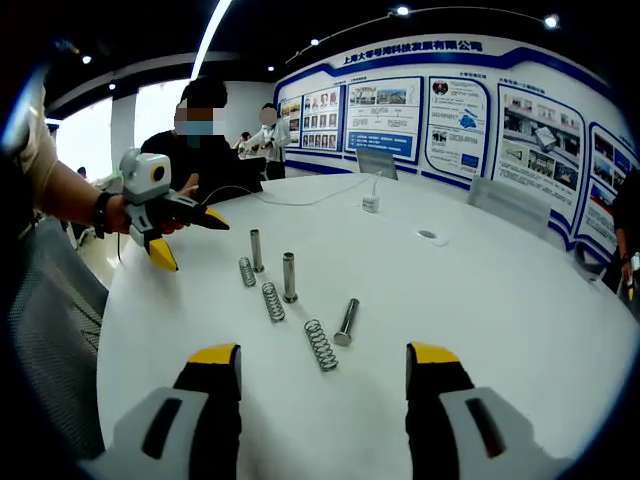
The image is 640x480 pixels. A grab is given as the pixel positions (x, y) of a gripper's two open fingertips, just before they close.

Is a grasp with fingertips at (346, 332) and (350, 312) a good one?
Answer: No

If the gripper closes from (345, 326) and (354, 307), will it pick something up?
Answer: No

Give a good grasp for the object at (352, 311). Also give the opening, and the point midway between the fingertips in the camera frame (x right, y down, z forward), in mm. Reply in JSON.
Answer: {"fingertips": [[333, 318], [364, 324]], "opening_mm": 33, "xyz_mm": [25, 76, 205]}

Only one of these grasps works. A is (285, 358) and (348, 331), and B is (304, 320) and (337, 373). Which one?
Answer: B

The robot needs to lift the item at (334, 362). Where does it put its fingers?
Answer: [[304, 316], [343, 376]]

